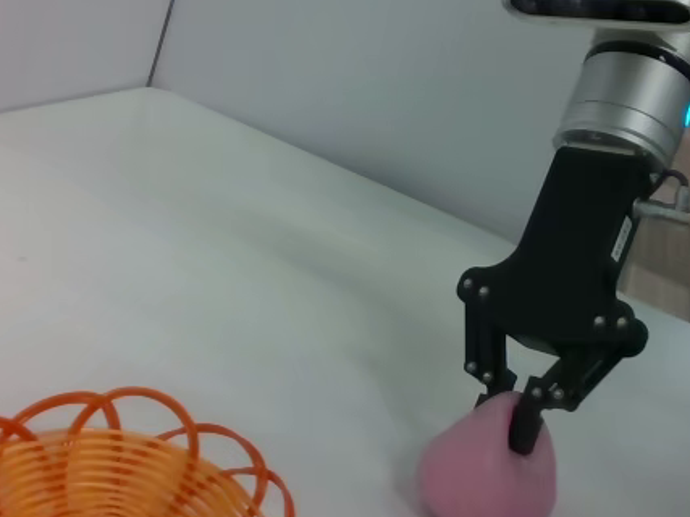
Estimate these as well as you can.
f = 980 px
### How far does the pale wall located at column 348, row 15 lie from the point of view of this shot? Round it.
about 85 centimeters

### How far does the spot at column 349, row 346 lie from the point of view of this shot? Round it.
about 57 centimeters

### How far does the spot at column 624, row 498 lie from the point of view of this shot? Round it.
about 52 centimeters

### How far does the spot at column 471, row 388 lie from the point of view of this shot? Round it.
about 57 centimeters

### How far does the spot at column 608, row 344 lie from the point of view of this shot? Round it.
about 39 centimeters

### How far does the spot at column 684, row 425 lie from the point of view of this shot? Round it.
about 62 centimeters

